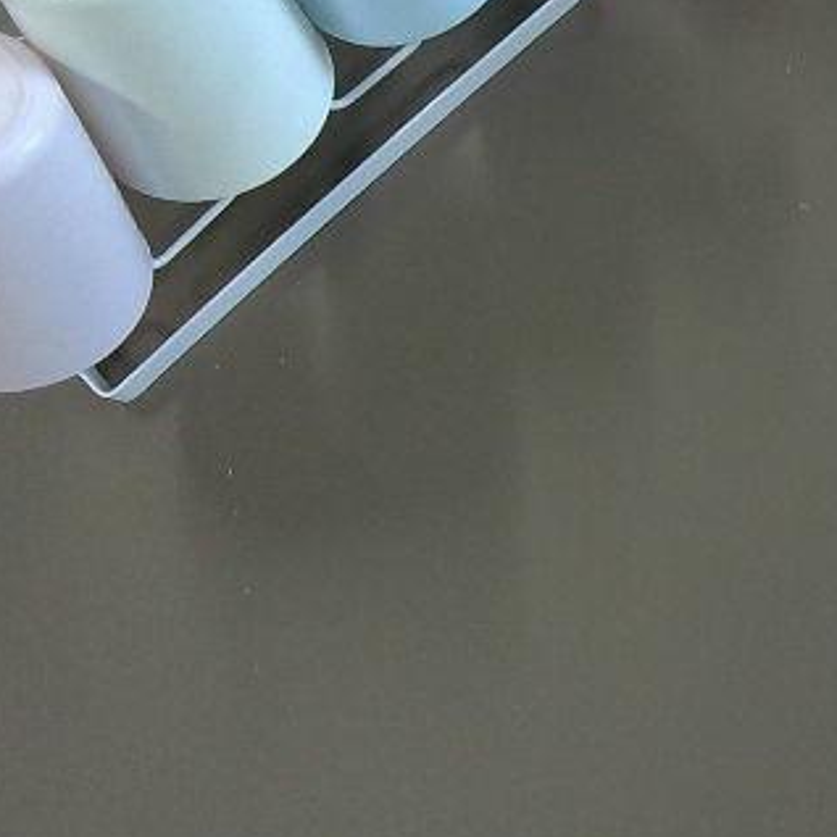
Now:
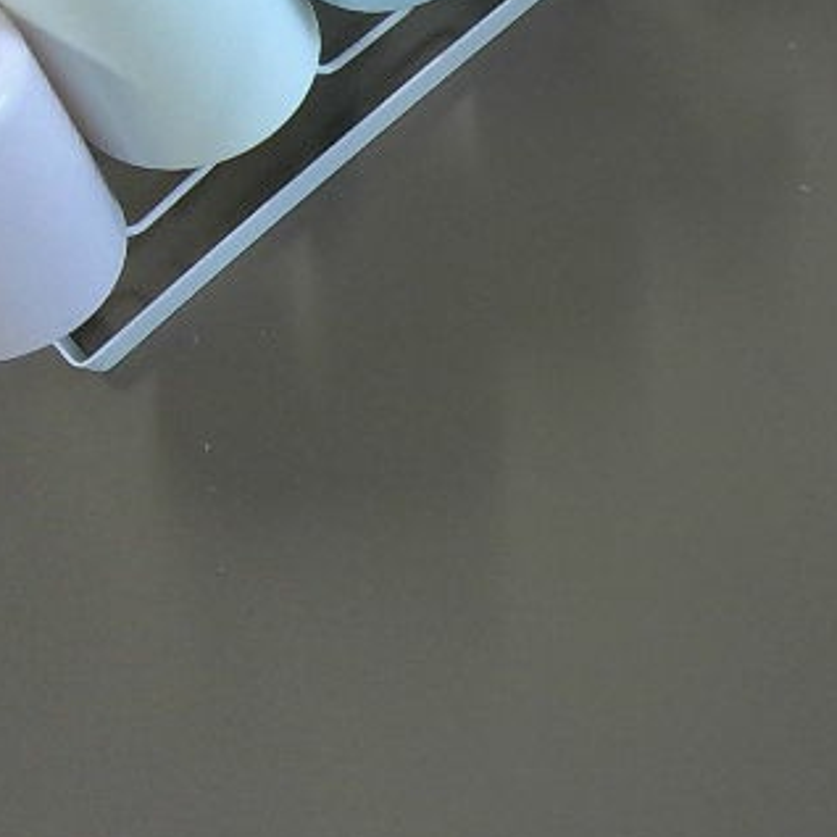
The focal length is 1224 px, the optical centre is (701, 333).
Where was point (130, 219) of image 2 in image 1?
[155, 251]
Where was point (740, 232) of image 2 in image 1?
[742, 250]
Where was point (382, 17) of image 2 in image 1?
[393, 51]
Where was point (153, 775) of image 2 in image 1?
[183, 792]
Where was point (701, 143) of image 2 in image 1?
[701, 165]
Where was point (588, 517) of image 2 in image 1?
[600, 529]
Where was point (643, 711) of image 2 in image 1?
[659, 718]
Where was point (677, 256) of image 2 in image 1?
[681, 275]
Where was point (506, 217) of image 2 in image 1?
[515, 241]
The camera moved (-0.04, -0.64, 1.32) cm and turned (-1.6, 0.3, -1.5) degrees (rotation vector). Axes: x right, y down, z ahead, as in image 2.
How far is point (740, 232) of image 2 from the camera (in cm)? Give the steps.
Same point in image 1: (742, 250)
Lens distortion: small
With the camera's turn undone = (742, 250) rotated by (1.6, -0.3, 1.5) degrees = (738, 217)
Parallax in y = 217 - 232 = -15 px
Pixels from centre = 217 - 333 = -116 px
Depth = (focal length * move down - pixels from centre * move ahead) / parallax = (1224 * (-0.64) - (-116) * 1.32) / (-15) = (-783.36 - (-153.12)) / (-15) = -630.24 / (-15) = 42.0 cm
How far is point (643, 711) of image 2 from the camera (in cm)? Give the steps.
Same point in image 1: (659, 718)
Lens distortion: small
With the camera's turn undone = (659, 718) rotated by (1.6, -0.3, 1.5) degrees = (643, 680)
Parallax in y = 680 - 711 = -31 px
Pixels from centre = 680 - 333 = 347 px
Depth = (focal length * move down - pixels from centre * move ahead) / parallax = (1224 * (-0.64) - 347 * 1.32) / (-31) = (-783.36 - 458.04) / (-31) = -1241.4 / (-31) = 40.0 cm
